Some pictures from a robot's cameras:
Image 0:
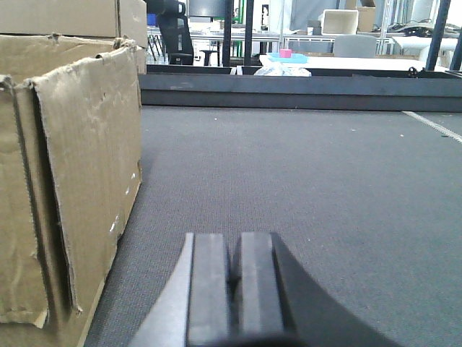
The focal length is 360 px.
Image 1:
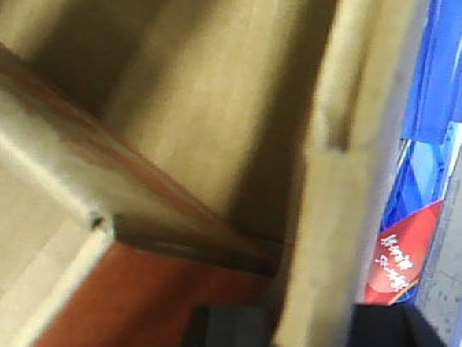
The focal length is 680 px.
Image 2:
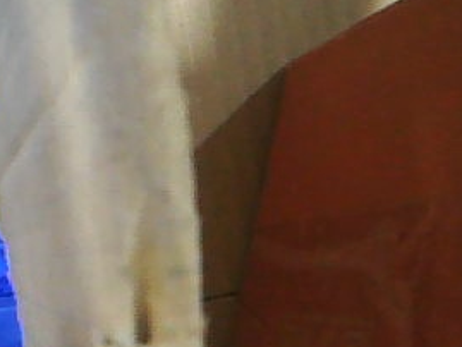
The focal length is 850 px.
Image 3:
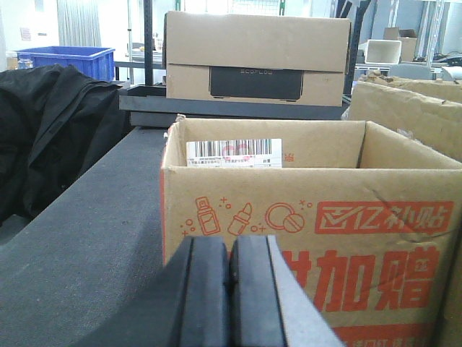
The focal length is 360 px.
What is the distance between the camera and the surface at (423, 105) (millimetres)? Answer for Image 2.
Estimated at 245 mm.

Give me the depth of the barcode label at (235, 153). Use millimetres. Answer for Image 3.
About 342 mm from the camera.

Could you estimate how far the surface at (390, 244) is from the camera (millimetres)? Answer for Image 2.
It's about 248 mm away.

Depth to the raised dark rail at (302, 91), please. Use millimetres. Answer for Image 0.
Its depth is about 991 mm.

